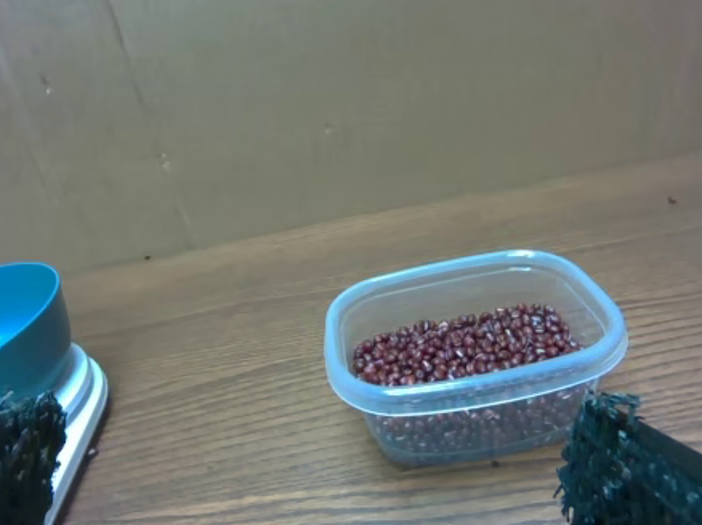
How far does the arm still need to advance before the fingertips are even with the white scale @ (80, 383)? No need to be exact.
224 mm.
Left/right offset of the white scale with respect to the end effector? No need to be exact.
Left 176 mm.
